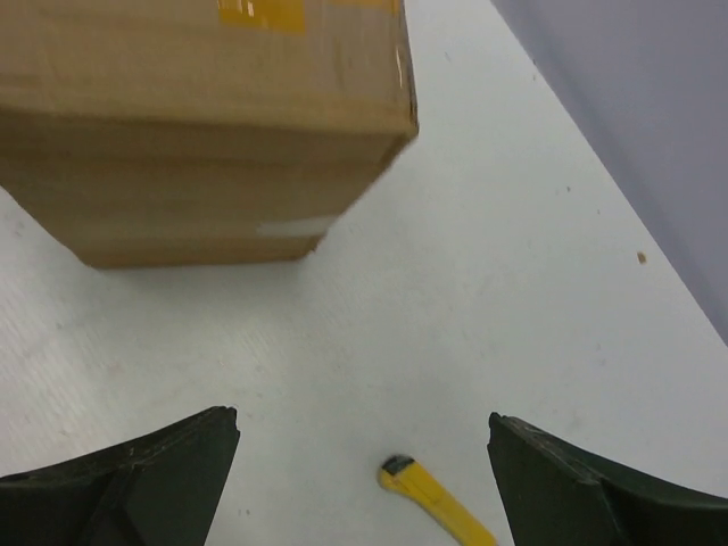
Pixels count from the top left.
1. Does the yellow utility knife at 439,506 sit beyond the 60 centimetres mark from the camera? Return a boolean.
False
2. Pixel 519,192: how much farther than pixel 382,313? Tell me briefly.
By about 7.0 centimetres.
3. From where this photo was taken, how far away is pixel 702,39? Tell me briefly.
44.4 centimetres.
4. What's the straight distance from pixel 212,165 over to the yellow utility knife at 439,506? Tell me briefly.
Close to 32.3 centimetres.
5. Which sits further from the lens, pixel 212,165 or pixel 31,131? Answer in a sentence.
Pixel 212,165 is the farther one.
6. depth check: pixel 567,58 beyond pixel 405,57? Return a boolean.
True
